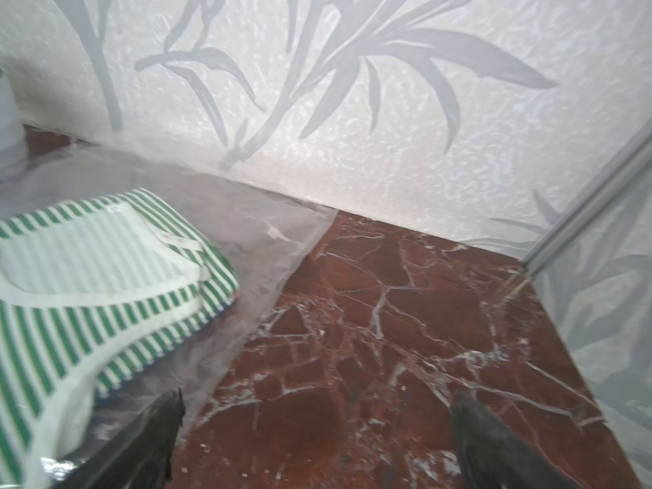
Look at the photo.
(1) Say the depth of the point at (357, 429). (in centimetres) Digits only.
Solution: 26.1
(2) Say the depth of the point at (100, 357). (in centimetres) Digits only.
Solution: 21.4
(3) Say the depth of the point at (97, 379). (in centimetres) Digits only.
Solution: 21.2
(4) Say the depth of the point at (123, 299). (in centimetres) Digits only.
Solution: 24.3
